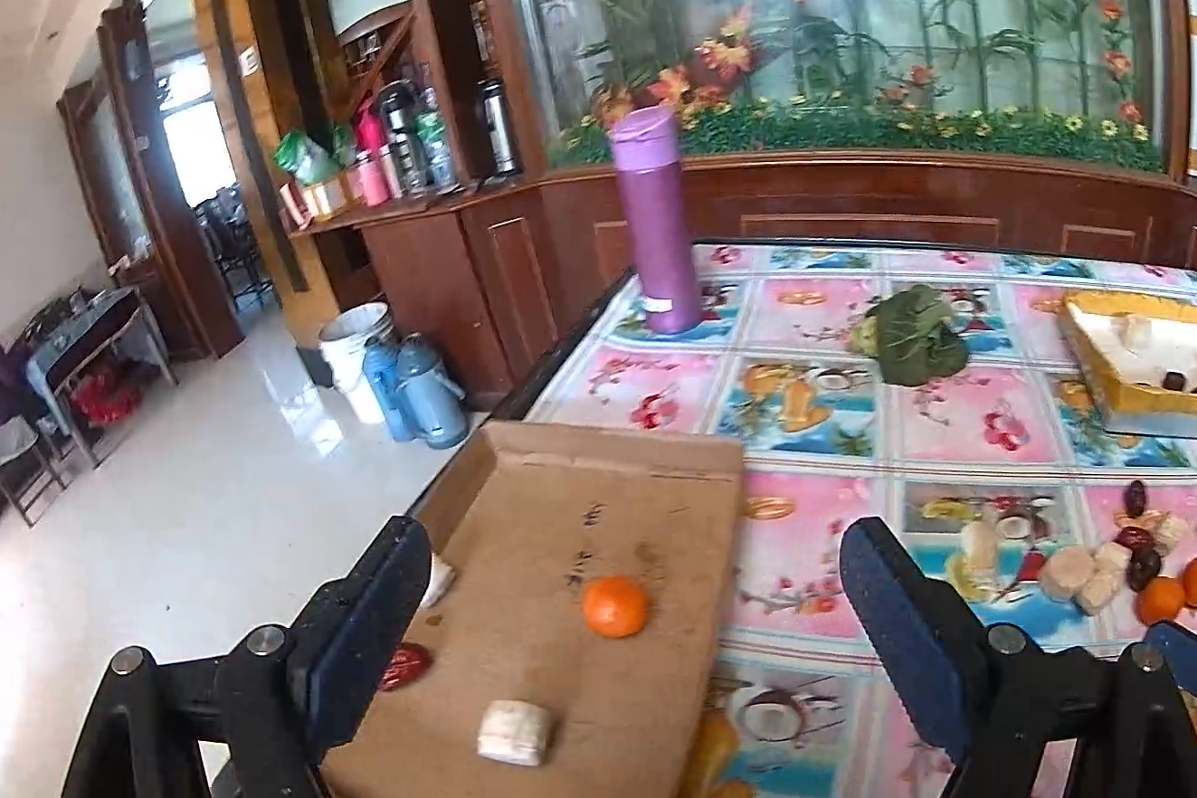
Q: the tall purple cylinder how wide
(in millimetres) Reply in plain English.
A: I'd put it at 54 mm.
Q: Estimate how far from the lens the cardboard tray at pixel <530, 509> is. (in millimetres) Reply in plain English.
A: Estimated at 387 mm.
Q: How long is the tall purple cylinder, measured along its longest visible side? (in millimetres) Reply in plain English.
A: It's 227 mm long.
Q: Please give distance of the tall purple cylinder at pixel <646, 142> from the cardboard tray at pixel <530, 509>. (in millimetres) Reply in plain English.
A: 329 mm or so.
